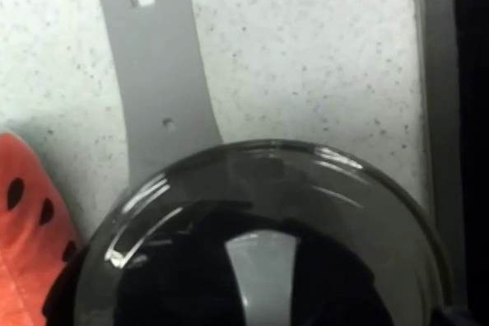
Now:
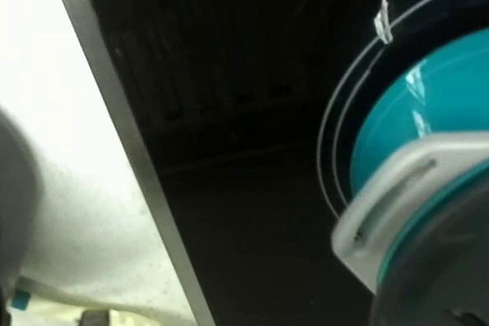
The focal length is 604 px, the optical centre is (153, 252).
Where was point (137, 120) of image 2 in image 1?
[469, 239]
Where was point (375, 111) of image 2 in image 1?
out of view
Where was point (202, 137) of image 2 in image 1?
out of view
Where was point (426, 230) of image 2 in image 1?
out of view
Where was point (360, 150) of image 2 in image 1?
out of view
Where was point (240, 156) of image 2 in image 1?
out of view
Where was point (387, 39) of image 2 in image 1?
out of view
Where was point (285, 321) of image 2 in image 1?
out of view
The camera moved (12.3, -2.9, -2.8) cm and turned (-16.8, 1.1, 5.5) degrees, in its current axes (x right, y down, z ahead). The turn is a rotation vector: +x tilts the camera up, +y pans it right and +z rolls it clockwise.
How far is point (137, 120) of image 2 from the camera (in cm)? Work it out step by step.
Match in image 1: (469, 239)
Lens distortion: small
Corrected for the turn = (469, 239) rotated by (16.8, -1.1, -5.5) degrees = (461, 25)
Parallax in x = 461 - 137 = 324 px
Pixels from centre = 461 - 153 = 308 px
Depth = (focal length * move right - pixels from centre * move ahead) / parallax = (604 * 12.3 - 308 * (-2.8)) / 324 = (7429.2 - (-862.4)) / 324 = 8291.6 / 324 = 25.6 cm
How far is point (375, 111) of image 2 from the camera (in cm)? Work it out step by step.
Match in image 1: out of view, so can't triangulate
Depth by eye ≈ 23.0 cm
